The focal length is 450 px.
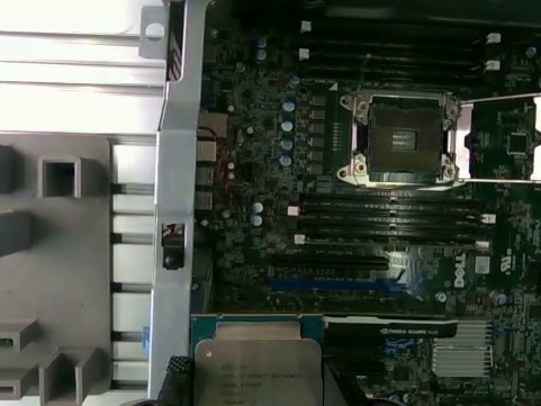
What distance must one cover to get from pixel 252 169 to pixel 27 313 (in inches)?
8.32

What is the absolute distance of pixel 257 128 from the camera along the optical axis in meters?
0.338

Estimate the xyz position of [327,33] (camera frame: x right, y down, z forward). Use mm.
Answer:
(43, -129, 335)

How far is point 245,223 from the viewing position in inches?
13.42

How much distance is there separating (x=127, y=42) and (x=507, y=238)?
34.0 centimetres

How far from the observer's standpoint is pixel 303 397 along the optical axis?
0.144m

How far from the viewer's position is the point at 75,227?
343 mm

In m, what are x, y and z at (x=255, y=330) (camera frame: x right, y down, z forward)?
(-0.005, 0.042, 0.148)

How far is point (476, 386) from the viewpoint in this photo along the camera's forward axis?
14.27 inches

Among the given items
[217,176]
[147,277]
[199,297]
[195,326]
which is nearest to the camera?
[195,326]

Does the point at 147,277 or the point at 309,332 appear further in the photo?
the point at 147,277

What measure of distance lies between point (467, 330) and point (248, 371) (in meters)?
0.267

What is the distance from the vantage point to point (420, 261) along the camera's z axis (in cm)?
35.5

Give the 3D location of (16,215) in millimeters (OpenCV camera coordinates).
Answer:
(-191, 9, 321)

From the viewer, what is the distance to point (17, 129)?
1.115ft

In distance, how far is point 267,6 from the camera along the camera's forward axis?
1.052 feet

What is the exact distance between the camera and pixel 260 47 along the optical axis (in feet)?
1.097

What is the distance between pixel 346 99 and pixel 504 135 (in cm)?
12.9

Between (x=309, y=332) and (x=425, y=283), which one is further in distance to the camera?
(x=425, y=283)

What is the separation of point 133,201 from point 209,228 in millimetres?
68

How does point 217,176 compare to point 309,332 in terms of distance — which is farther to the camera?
point 217,176

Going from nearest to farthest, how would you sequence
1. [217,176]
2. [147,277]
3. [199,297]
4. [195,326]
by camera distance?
[195,326] → [199,297] → [217,176] → [147,277]

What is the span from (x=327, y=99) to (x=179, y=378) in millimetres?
258
